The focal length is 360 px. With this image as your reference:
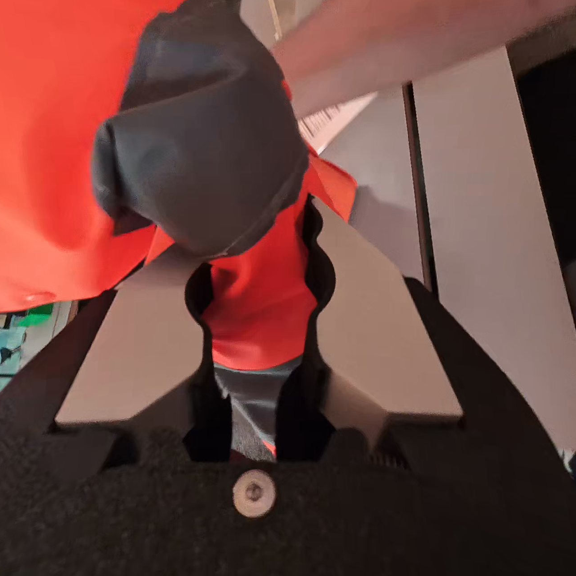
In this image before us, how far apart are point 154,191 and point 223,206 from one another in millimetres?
17

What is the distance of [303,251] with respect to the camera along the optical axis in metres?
0.12

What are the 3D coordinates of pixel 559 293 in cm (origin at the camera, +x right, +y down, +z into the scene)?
(35.1, 0.0, 50.3)

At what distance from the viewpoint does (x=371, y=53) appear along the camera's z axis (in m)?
0.22

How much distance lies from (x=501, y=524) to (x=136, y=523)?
4.9cm

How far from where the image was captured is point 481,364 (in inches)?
3.08

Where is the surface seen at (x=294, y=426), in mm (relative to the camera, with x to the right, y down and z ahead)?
(1, 48, 139)

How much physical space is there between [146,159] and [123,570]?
0.07 meters

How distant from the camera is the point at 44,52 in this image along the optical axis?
0.262 feet

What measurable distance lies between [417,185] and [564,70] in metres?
0.42

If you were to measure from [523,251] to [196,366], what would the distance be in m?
0.58

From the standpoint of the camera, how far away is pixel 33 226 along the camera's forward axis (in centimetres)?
9.0

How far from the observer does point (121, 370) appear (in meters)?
0.07

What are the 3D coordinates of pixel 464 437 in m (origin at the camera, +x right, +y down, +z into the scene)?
(0.029, 0.024, 0.066)

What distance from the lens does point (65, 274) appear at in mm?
102

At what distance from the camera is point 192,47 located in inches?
3.26

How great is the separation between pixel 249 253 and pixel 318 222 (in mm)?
28

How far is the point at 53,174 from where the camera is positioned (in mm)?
87
